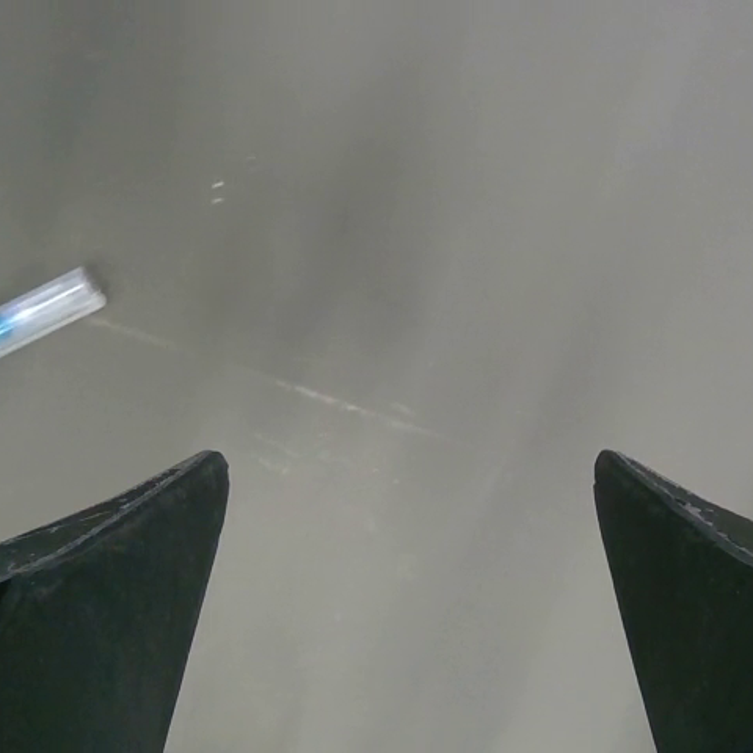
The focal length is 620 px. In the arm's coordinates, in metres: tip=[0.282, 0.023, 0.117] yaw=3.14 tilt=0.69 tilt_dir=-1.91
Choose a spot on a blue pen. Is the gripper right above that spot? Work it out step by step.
Blue pen: at (71, 297)
Spot straight below the gripper: (343, 375)
Offset right in the picture ≈ -0.093 m
Offset up in the picture ≈ 0.034 m
Picture right, in the arm's axes = (cos(yaw), sin(yaw)) = (cos(3.14), sin(3.14)) = (-1.000, 0.002)
Picture up, in the arm's axes = (-sin(yaw), cos(yaw)) = (-0.002, -1.000)
Move = offset right × picture right + offset up × picture up = -0.093 × (-1.000, 0.002) + 0.034 × (-0.002, -1.000) = (0.093, -0.034) m
Target = tip + move = (0.282, 0.023) + (0.093, -0.034) = (0.375, -0.011) m
Length of the move = √(0.093² + (-0.034)²) = 0.099 m
Lined up (within 0.02 m)? 0.099 ≥ 0.02, so no
